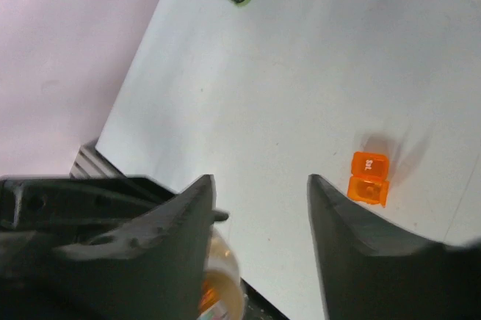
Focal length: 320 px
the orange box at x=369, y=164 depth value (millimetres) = 367
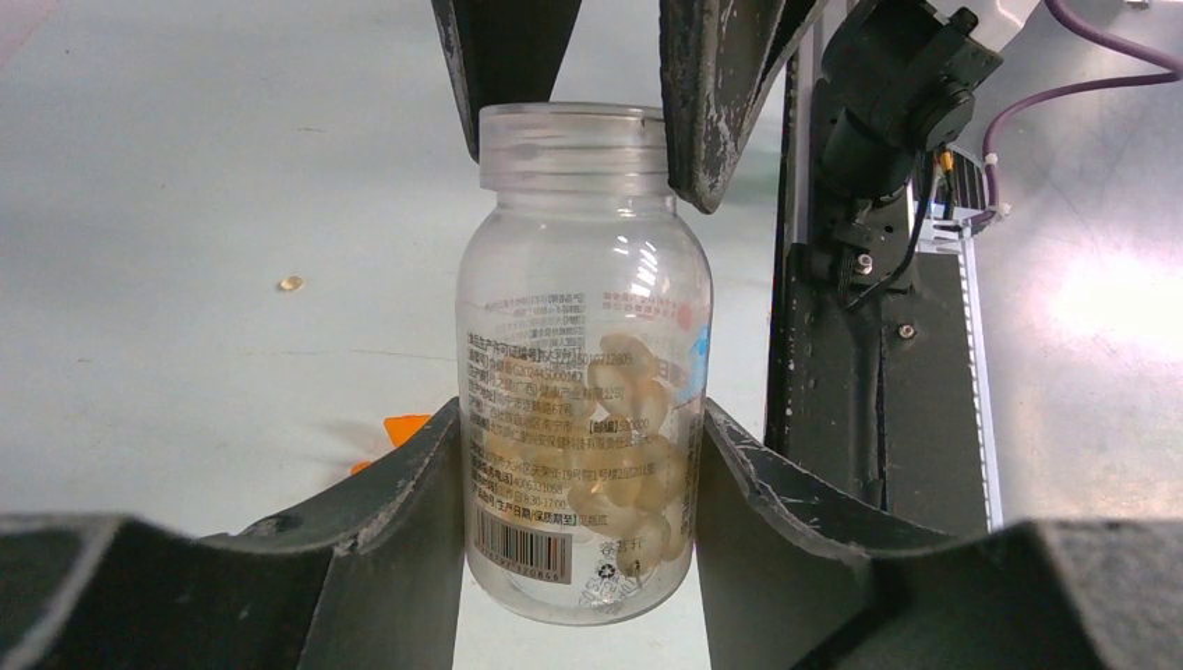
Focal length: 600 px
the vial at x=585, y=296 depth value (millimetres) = 97
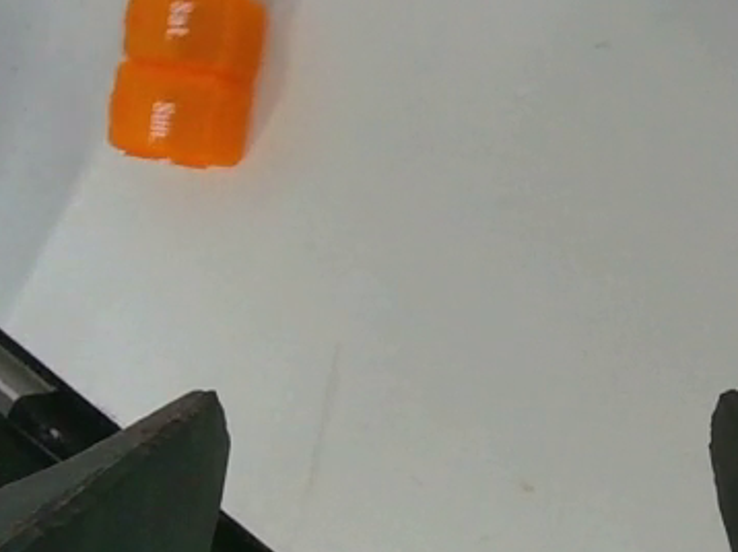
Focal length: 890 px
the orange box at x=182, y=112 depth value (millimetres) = 279
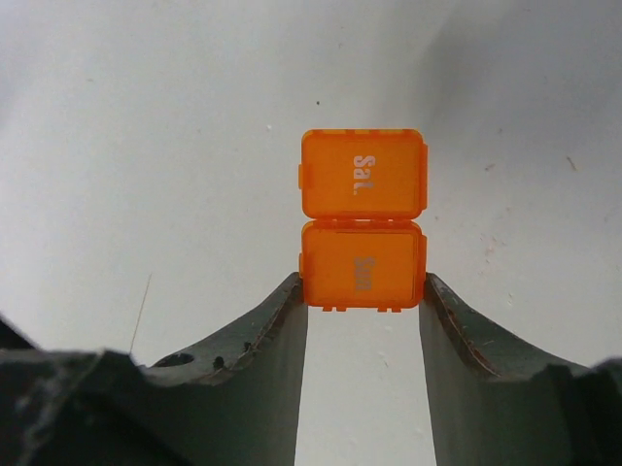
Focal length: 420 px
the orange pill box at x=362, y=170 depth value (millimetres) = 128
